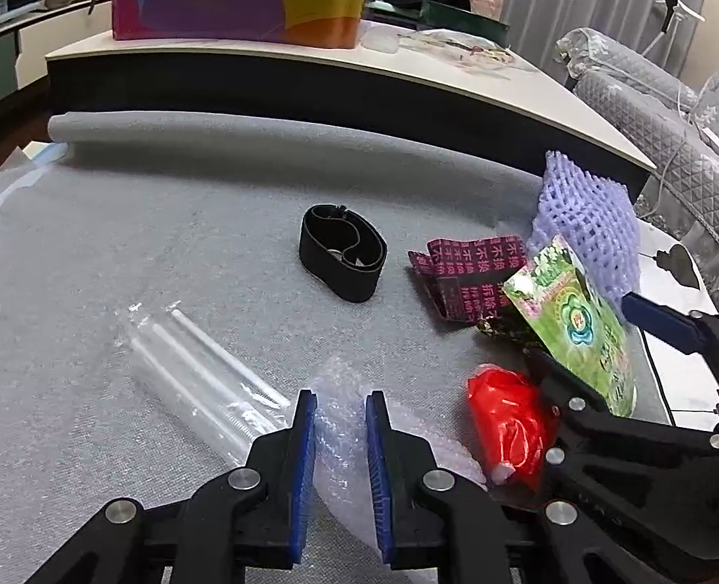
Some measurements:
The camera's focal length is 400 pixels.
Prompt: How much distance separates the camera from the surface at column 418, row 210? Use a full sentence.
Response: The range from the camera to the surface at column 418, row 210 is 0.302 metres.

Prompt: Depth order question: does the surface at column 250, row 537 come after the surface at column 63, row 452 going away from the camera? Write 1 for yes and 0 for no.
Response: 0

Prompt: How far is the surface at column 273, row 303 from where the picture was taken? Use a full sentence.
Response: From the viewpoint of this photo, the surface at column 273, row 303 is 0.218 metres away.

Prompt: Between the surface at column 280, row 179 and the surface at column 124, row 480, what's closest to the camera? Use a full sentence.
Response: When the surface at column 280, row 179 and the surface at column 124, row 480 are compared by distance to the camera, the closer is the surface at column 124, row 480.

Prompt: the depth at the surface at column 605, row 25? Use a full sentence.
Response: The surface at column 605, row 25 appears at a camera distance of 1.510 metres.

